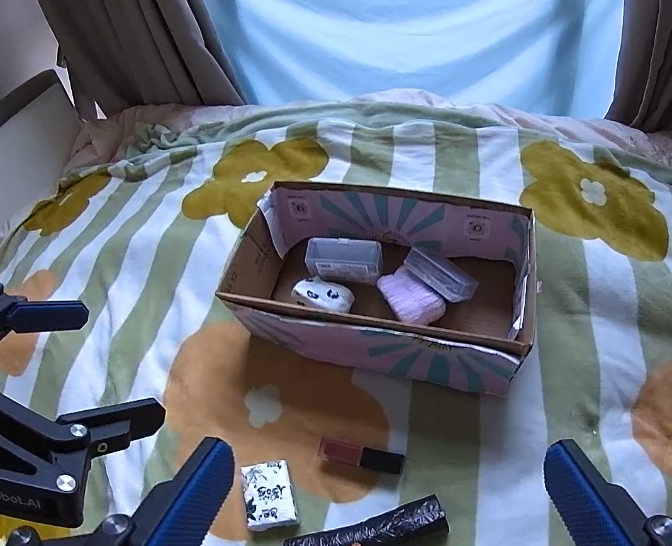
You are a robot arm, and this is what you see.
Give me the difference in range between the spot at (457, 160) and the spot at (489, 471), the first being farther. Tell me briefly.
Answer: About 29.8 centimeters further away.
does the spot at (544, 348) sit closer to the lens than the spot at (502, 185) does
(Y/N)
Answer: Y
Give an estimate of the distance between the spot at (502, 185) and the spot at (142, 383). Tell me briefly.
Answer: 57.3 centimeters
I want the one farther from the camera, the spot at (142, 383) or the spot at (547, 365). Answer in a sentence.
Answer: The spot at (142, 383) is further.
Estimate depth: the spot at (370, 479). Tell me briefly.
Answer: About 32.6 centimeters.
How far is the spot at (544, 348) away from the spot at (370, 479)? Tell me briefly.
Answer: Around 23.0 centimeters, point to point.
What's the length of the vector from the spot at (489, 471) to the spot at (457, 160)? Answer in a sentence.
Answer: I get 47.9 centimeters.
